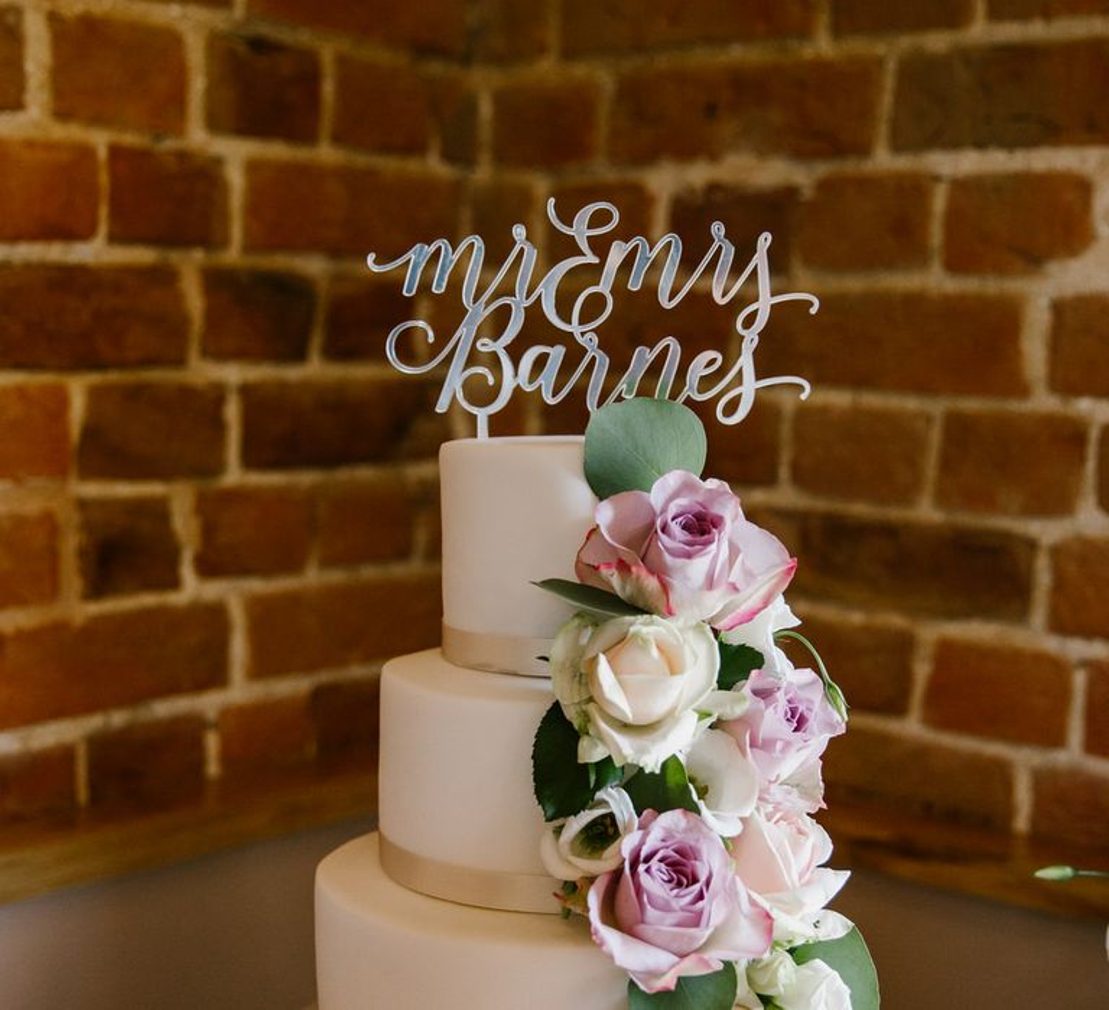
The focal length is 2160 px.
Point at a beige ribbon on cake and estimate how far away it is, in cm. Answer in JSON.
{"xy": [470, 882], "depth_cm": 105.2}
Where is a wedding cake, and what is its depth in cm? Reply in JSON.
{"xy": [594, 686], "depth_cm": 97.4}
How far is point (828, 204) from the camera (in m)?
1.308
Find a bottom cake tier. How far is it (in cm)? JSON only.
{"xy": [444, 950], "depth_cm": 101.3}
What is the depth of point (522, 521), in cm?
106.5
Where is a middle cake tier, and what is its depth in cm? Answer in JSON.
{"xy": [462, 782], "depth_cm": 105.1}
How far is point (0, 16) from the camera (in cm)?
118.5
